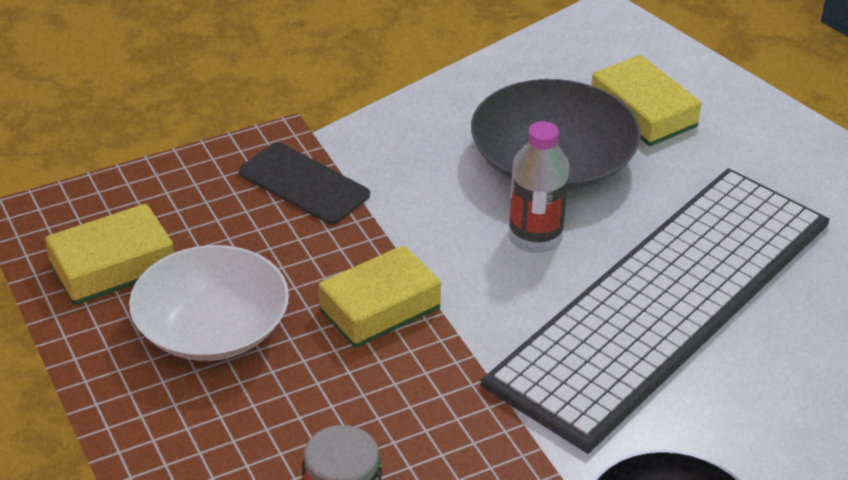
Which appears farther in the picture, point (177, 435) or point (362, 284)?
point (362, 284)

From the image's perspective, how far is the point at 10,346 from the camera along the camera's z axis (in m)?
2.528

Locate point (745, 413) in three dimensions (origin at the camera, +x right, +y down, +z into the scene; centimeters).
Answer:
(30.8, 16.6, 155.7)

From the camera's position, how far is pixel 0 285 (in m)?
2.630

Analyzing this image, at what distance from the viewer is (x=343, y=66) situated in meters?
3.094

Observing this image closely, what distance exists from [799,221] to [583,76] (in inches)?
13.88

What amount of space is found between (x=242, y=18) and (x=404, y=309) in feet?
5.574

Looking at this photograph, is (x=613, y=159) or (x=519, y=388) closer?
(x=519, y=388)

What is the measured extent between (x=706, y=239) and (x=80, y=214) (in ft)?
2.205

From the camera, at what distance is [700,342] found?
161.3 cm

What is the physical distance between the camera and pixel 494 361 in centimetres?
160.5

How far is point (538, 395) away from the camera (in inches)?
60.95

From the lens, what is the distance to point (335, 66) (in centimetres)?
309.4

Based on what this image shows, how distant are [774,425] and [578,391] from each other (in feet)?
0.617

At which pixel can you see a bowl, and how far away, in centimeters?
(579, 119), 187.6 centimeters

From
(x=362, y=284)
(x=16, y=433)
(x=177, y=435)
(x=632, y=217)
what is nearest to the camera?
(x=177, y=435)

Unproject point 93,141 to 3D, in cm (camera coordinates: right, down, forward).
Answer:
(-59.1, -17.6, 291.3)

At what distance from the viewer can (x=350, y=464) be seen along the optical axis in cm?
136.4
